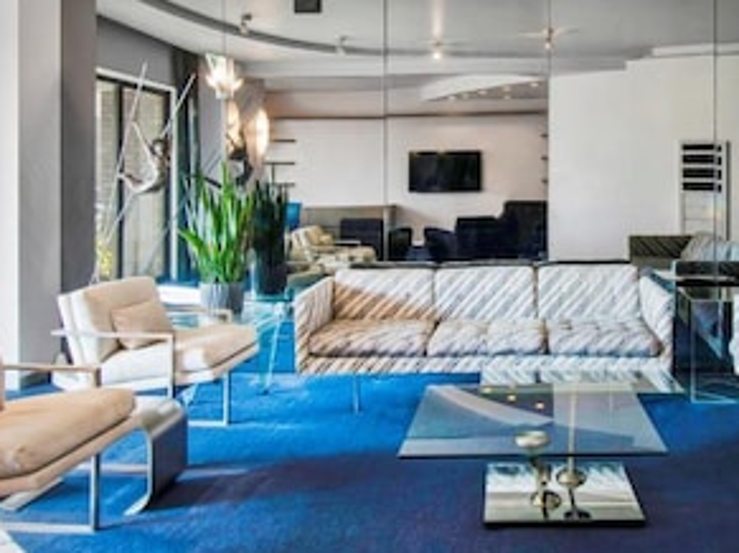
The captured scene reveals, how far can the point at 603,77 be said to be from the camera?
199 inches

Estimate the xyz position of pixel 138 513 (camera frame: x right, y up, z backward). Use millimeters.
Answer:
(-895, -941, -3361)

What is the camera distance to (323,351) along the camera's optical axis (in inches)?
179

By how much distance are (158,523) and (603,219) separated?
344 centimetres

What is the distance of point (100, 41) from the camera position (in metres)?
5.65

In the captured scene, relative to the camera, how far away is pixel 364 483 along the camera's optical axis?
11.6ft

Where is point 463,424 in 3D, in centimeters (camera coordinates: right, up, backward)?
(42, -64, -333)

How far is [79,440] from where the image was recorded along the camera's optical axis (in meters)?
2.97

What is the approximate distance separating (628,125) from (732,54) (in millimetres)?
881

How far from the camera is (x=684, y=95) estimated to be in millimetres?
4966

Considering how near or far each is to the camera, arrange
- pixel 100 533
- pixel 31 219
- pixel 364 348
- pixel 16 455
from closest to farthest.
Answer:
pixel 16 455 < pixel 100 533 < pixel 364 348 < pixel 31 219

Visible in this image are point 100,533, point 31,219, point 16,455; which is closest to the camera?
point 16,455

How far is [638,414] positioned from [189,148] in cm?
383

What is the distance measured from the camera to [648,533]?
2.84 metres

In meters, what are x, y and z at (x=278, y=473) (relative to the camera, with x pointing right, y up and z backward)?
(-0.39, -0.90, -3.72)

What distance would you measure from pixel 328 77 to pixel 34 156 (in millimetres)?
1986

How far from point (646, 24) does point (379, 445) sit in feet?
11.0

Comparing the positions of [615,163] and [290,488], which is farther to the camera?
[615,163]

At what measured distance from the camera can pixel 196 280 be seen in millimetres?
5825

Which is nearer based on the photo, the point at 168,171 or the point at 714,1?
the point at 714,1

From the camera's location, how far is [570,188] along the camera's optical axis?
525 centimetres

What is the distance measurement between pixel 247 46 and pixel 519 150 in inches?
82.1

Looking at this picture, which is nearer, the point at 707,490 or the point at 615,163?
the point at 707,490
